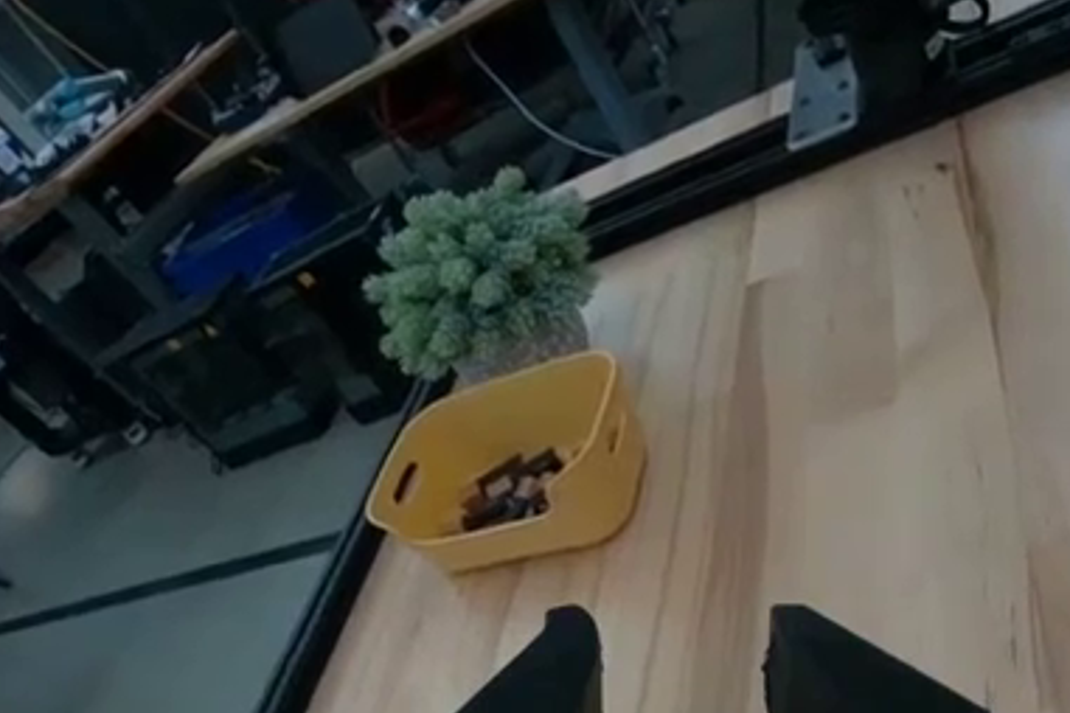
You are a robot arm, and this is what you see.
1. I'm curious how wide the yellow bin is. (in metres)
0.163 meters
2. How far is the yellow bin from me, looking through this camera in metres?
0.533 meters
